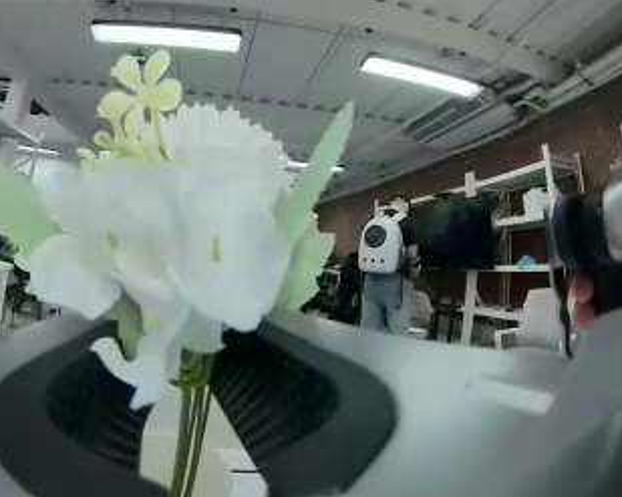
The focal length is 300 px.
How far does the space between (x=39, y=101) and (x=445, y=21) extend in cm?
473.6

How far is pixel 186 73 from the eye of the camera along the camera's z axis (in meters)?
2.827

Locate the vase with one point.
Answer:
(202,485)

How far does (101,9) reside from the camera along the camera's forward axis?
1590 mm

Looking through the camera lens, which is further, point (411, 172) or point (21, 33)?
point (411, 172)

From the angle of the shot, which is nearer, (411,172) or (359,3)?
(359,3)

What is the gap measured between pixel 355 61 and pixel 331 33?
1.700 feet

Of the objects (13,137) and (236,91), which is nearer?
(13,137)

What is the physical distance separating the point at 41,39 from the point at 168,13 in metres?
1.633

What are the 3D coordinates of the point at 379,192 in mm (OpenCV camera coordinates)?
(1340, -1034, 6136)

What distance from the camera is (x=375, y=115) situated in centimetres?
406.9

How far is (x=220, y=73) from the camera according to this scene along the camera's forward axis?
9.436ft

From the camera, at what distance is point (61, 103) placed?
9.901 feet

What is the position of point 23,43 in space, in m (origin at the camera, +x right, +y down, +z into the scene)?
(-2.991, -2.123, 1.733)

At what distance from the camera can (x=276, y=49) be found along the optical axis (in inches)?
99.70

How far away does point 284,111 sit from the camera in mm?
3815

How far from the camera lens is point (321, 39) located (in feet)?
7.904

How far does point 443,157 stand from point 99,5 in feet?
16.583
